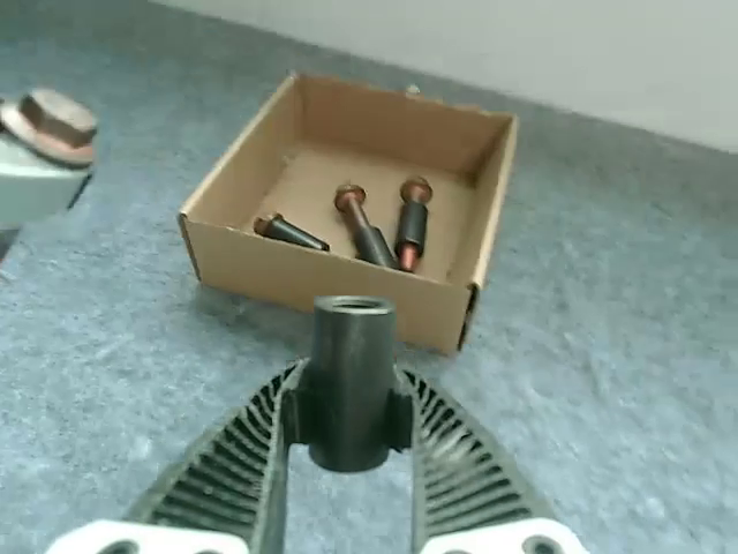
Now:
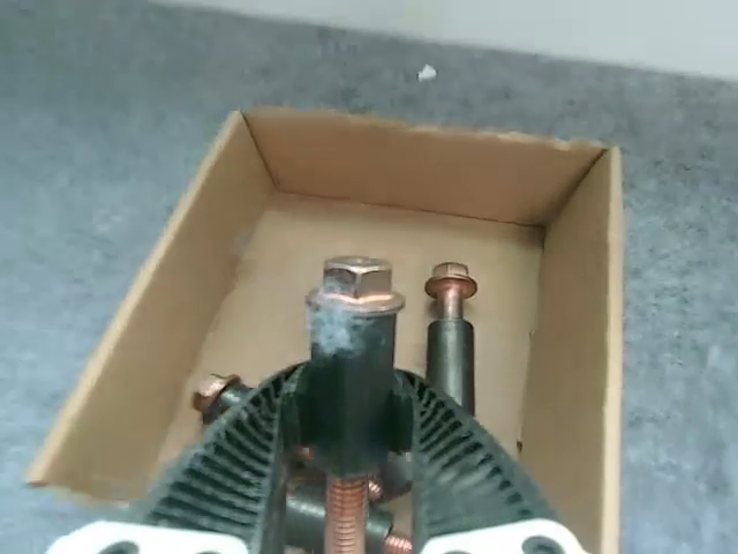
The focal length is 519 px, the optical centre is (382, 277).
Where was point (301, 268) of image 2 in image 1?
[320, 179]
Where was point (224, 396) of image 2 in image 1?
[274, 223]
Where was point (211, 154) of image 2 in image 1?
[281, 92]
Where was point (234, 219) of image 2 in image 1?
[284, 139]
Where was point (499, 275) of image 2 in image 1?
[445, 196]
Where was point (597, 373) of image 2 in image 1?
[488, 203]
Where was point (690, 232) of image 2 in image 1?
[561, 191]
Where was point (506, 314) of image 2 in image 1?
[446, 215]
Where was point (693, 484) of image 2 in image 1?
[541, 298]
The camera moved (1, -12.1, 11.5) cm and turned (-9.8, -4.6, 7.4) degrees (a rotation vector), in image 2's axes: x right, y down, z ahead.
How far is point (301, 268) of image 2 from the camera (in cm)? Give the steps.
In image 1: (320, 179)
Lens distortion: small
Without the rotation = (320, 179) rotated by (9.8, 4.6, -7.4) degrees = (342, 91)
Parallax in y = 91 - 268 = -177 px
Pixels from centre = 91 - 277 = -186 px
Depth = (focal length · move down - pixels from centre · move ahead) / parallax = (519 · (-12.1) - (-186) · 11.5) / (-177) = (-6279.9 - (-2139)) / (-177) = -4140.9 / (-177) = 23.4 cm
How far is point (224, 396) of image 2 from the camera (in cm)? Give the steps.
In image 1: (274, 223)
Lens distortion: small
Without the rotation = (274, 223) rotated by (9.8, 4.6, -7.4) degrees = (302, 145)
Parallax in y = 145 - 396 = -251 px
Pixels from centre = 145 - 277 = -132 px
Depth = (focal length · move down - pixels from centre · move ahead) / parallax = (519 · (-12.1) - (-132) · 11.5) / (-251) = (-6279.9 - (-1518)) / (-251) = -4761.9 / (-251) = 19.0 cm
